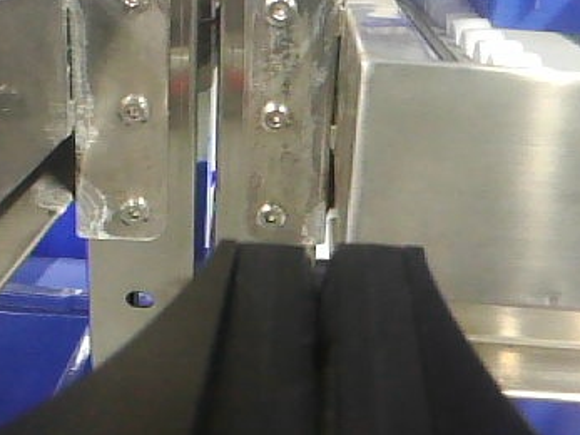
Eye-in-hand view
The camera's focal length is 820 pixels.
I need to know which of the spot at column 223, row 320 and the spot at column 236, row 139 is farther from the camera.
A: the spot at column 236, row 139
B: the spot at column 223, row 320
A: the spot at column 236, row 139
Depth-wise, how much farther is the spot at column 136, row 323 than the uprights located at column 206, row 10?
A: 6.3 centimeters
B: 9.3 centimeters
A: 6.3 centimeters
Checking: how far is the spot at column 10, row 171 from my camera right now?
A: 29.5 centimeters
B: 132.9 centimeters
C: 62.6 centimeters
A: 29.5 centimeters
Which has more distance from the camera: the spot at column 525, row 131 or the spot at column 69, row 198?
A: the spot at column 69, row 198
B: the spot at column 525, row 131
A: the spot at column 69, row 198
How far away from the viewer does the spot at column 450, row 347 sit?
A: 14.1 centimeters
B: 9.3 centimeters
B: 9.3 centimeters
